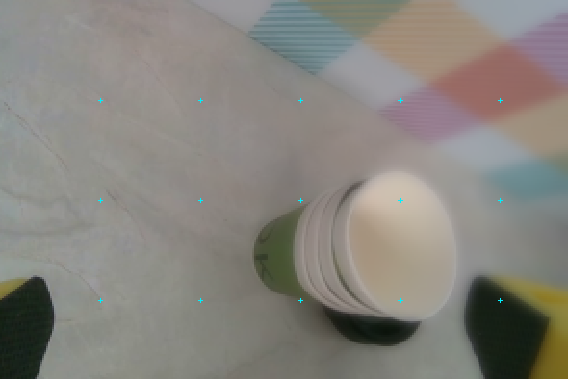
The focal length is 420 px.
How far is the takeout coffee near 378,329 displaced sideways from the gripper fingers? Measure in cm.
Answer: Right: 10.8cm
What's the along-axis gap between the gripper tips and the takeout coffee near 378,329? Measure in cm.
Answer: Around 18.7cm
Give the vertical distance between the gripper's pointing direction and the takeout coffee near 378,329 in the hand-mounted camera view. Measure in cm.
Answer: Down: 23.4cm
